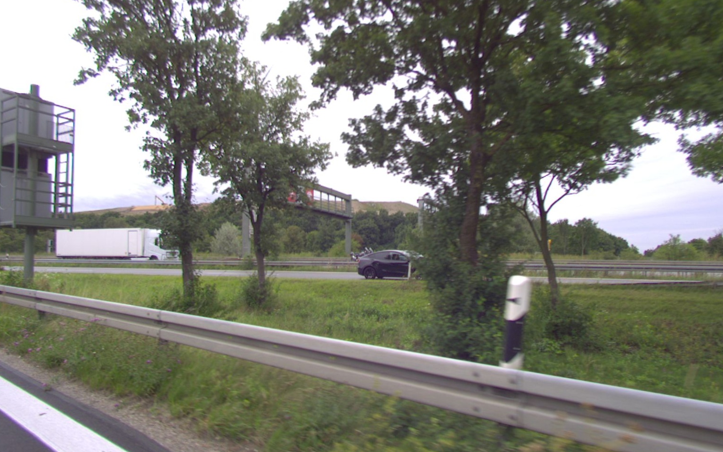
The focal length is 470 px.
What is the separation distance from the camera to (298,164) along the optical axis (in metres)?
19.3

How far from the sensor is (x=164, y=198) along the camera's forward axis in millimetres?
10834

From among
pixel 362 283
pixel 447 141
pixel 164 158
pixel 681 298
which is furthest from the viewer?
pixel 362 283

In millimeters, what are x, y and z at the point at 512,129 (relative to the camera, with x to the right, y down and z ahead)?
(2332, -1434, 7312)

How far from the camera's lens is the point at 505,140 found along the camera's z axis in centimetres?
648

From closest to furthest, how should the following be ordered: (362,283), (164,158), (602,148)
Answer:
(602,148), (164,158), (362,283)

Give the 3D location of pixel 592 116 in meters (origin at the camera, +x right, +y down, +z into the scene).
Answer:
(2.60, -1.19, 5.34)

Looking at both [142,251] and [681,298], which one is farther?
[142,251]

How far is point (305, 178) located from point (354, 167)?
1321 cm

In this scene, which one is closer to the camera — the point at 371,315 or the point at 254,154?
the point at 254,154

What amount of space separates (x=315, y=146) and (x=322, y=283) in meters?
7.11

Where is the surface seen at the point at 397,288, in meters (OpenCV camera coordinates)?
(1.67, 2.82, 21.60)

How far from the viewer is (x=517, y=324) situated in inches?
646

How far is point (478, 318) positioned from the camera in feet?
56.5

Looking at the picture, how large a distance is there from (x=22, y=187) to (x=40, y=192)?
3.52 feet

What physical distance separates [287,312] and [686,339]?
13219 millimetres

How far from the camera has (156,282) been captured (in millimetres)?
25636

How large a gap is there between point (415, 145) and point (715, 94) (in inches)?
136

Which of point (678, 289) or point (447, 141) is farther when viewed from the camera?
point (678, 289)

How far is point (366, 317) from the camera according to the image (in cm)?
1743

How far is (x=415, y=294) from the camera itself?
68.2 ft

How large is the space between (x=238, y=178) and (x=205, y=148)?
4.03 metres

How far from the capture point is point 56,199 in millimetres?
13017
